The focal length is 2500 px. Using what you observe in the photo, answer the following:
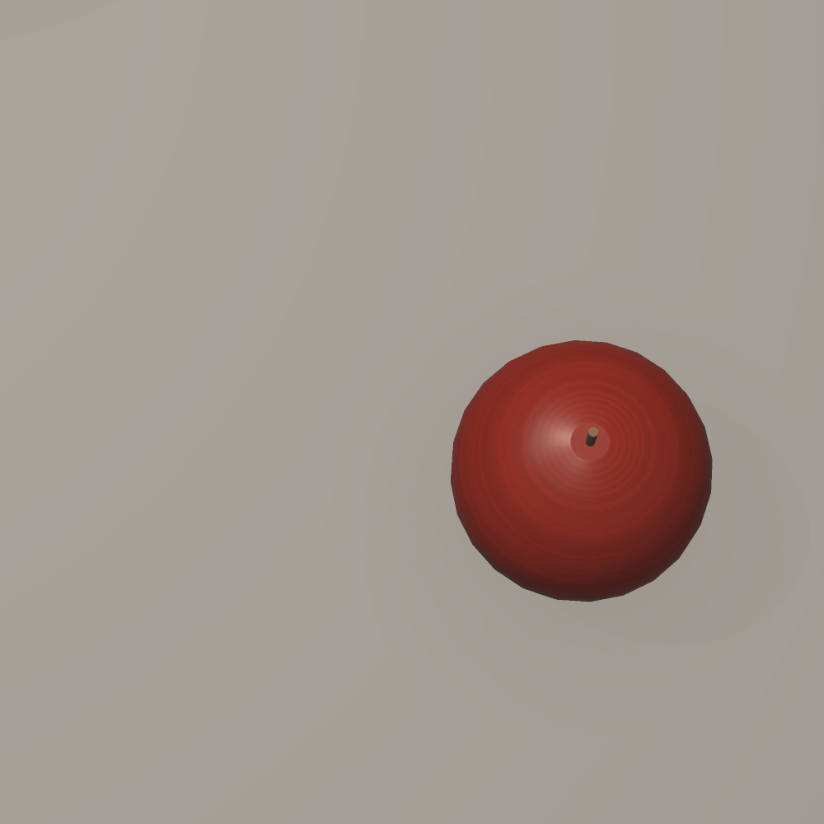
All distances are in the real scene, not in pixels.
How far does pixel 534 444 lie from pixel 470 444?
2.1 centimetres

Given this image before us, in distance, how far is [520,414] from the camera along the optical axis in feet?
2.099

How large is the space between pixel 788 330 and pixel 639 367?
0.077 m

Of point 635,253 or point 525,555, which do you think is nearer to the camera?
point 525,555

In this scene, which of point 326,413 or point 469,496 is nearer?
point 469,496

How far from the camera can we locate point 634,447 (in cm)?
63.4

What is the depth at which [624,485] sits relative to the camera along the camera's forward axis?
0.632 metres

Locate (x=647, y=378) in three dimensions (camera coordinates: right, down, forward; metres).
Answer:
(0.061, -0.009, 0.646)

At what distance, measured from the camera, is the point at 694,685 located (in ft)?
2.238

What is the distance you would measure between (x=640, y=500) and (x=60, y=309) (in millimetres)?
182

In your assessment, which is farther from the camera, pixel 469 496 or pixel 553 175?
pixel 553 175

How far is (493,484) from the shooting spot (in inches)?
25.21

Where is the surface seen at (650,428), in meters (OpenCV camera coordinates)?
(0.061, 0.004, 0.637)

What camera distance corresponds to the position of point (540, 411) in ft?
2.092

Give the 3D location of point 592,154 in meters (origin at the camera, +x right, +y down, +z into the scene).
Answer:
(0.052, -0.074, 0.721)

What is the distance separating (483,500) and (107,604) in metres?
0.115

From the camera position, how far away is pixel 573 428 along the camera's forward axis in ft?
2.081

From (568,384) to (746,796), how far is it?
127 millimetres

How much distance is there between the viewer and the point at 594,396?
0.638 meters

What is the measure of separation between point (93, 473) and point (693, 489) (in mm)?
170

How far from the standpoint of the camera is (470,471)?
2.124 feet
